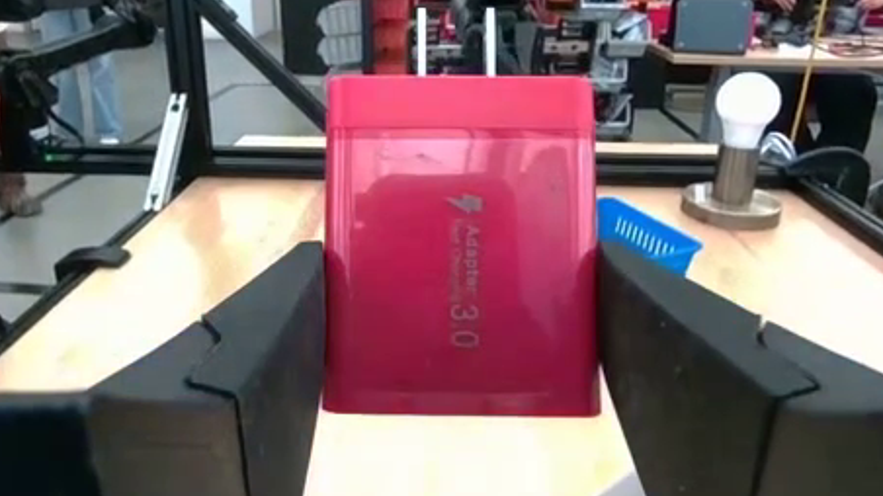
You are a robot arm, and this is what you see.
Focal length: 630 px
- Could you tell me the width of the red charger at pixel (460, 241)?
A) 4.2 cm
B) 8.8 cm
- A
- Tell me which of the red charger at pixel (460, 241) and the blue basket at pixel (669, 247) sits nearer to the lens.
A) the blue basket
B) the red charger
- B
